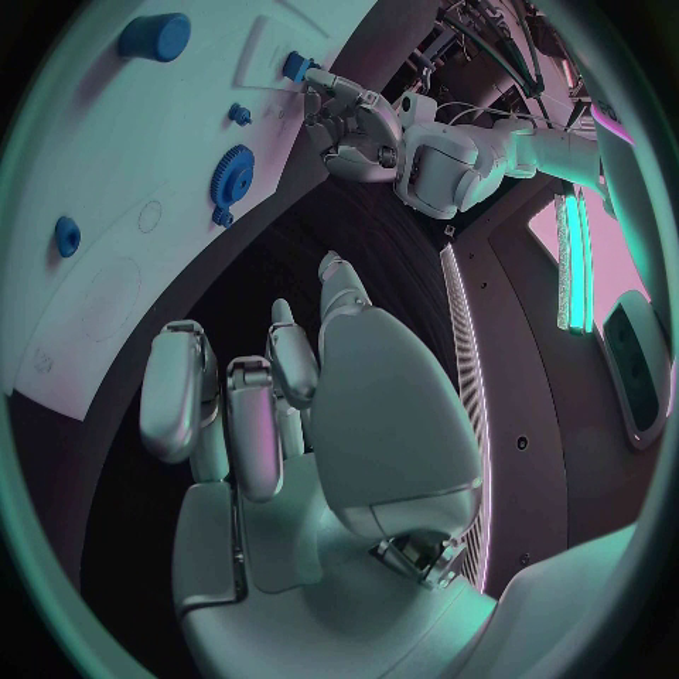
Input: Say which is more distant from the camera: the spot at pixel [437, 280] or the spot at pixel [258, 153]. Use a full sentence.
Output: Of the pair the spot at pixel [437, 280] and the spot at pixel [258, 153], the one farther out is the spot at pixel [437, 280].
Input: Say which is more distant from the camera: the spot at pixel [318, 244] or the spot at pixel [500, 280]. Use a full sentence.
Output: Of the pair the spot at pixel [318, 244] and the spot at pixel [500, 280], the one farther out is the spot at pixel [500, 280].
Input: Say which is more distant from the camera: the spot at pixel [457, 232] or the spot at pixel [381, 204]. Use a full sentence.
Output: Of the pair the spot at pixel [457, 232] and the spot at pixel [381, 204], the one farther out is the spot at pixel [457, 232].
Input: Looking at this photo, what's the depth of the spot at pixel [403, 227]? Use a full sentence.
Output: Looking through the camera, the spot at pixel [403, 227] is about 2.07 metres away.
